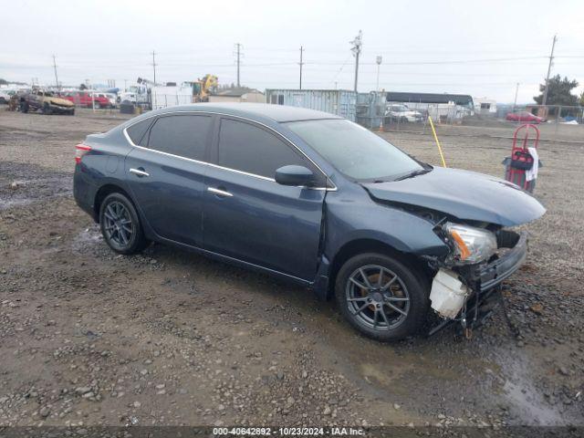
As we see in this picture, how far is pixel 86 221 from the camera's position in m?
6.45

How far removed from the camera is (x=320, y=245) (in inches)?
142

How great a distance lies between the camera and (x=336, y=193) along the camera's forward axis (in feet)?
11.7

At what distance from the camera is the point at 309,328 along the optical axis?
3.72 metres

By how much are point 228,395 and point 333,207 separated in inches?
59.5

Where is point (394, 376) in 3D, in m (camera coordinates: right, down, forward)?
(0.69, 1.06, 3.16)

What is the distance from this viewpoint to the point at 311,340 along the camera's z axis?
3553 mm

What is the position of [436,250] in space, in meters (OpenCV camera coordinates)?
(0.96, 0.21, 3.12)

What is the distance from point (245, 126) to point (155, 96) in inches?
1721

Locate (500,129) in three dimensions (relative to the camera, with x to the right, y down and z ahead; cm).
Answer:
(1397, -602, 3142)

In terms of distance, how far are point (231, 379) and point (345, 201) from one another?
1.49 meters

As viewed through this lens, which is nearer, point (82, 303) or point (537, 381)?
point (537, 381)

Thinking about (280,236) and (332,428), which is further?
(280,236)

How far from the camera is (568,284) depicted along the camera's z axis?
4.62 m

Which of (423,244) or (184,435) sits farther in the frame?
(423,244)

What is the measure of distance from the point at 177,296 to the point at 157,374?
47.1 inches

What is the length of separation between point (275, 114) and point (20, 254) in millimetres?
3269

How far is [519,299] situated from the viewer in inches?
167

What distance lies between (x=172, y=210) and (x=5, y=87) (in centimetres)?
6696

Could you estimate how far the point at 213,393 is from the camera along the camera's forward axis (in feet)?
9.62

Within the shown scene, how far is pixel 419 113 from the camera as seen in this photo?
37781mm

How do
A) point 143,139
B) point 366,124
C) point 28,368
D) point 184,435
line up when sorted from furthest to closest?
point 366,124 → point 143,139 → point 28,368 → point 184,435

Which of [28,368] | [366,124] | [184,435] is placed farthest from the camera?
[366,124]
